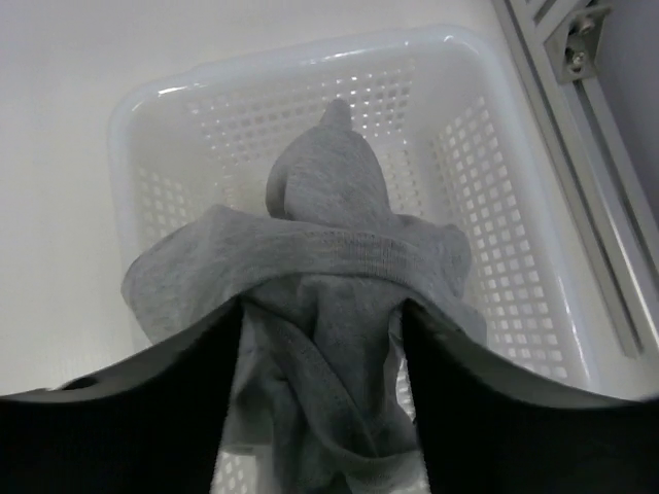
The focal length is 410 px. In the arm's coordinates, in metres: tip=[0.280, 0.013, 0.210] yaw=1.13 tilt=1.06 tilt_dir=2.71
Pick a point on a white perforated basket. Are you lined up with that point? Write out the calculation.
White perforated basket: pixel (198, 138)
Where the gripper would land if lowered vertically: (319, 305)
Gap right in the picture ≈ -0.095 m
Gap up in the picture ≈ 0.131 m
Picture right, in the arm's axes = (cos(yaw), sin(yaw)) = (cos(1.13), sin(1.13)) = (0.427, 0.904)
Picture up, in the arm's axes = (-sin(yaw), cos(yaw)) = (-0.904, 0.427)
Move = gap right × picture right + gap up × picture up = -0.095 × (0.427, 0.904) + 0.131 × (-0.904, 0.427) = (-0.159, -0.030) m
Goal = tip + move = (0.280, 0.013) + (-0.159, -0.030) = (0.121, -0.017) m
Distance to move = √((-0.159)² + (-0.030)²) = 0.162 m
Lined up (within 0.02 m)? 0.162 ≥ 0.02, so no
